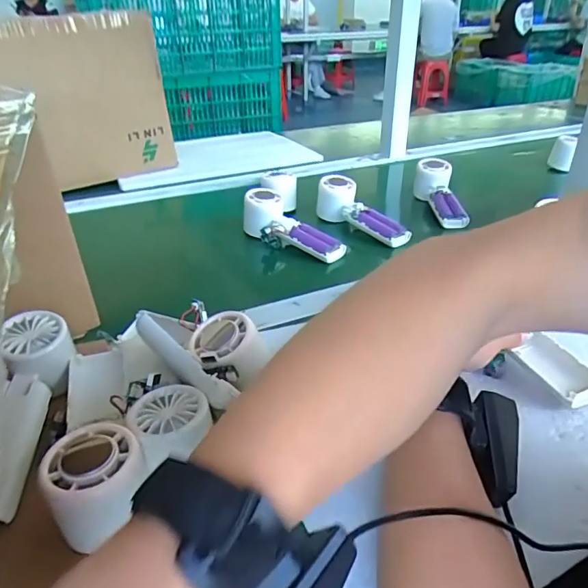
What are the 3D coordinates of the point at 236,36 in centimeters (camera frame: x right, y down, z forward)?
(-20.2, -89.8, 169.5)

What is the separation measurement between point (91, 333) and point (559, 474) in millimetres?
408

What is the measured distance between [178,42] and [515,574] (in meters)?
1.865

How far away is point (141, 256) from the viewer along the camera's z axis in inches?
32.76

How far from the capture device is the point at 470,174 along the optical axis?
1.089 metres

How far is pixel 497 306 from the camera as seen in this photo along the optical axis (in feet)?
0.762

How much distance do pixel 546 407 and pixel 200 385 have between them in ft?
0.894

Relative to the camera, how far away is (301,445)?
0.624 feet

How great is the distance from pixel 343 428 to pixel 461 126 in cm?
143.4

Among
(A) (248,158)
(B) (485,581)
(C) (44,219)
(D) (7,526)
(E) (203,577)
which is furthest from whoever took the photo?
(A) (248,158)

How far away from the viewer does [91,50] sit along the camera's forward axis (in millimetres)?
773

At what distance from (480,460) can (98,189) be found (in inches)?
30.10

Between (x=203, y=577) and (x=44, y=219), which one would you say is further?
(x=44, y=219)

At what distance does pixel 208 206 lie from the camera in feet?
2.795

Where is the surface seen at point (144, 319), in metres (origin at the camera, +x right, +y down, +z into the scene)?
(-0.117, 0.020, 0.381)

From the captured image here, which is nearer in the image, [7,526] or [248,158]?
[7,526]

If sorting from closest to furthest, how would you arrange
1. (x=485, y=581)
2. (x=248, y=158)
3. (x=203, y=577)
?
(x=203, y=577)
(x=485, y=581)
(x=248, y=158)

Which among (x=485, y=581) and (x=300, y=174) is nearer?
(x=485, y=581)

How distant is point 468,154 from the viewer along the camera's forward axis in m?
1.075

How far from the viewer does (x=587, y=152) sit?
60.7 centimetres

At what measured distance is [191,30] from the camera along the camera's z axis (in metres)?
1.702

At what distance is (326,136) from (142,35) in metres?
0.502

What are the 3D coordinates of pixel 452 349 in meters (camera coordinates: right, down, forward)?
(0.076, 0.026, 0.232)
